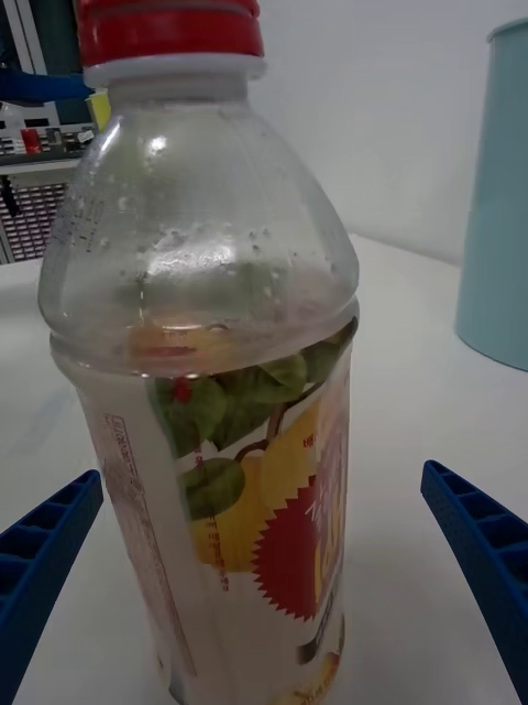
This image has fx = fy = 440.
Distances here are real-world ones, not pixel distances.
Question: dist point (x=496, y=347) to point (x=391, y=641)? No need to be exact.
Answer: 25 cm.

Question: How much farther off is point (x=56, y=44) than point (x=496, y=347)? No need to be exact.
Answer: 244 cm.

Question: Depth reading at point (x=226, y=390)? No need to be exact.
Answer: 8 cm.

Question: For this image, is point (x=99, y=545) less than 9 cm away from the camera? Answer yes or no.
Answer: No.

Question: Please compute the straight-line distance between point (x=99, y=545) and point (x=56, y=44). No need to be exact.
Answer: 356 cm.

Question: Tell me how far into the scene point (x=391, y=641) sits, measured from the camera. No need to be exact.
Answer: 16 cm.

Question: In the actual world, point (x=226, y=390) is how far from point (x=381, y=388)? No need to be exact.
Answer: 26 cm.

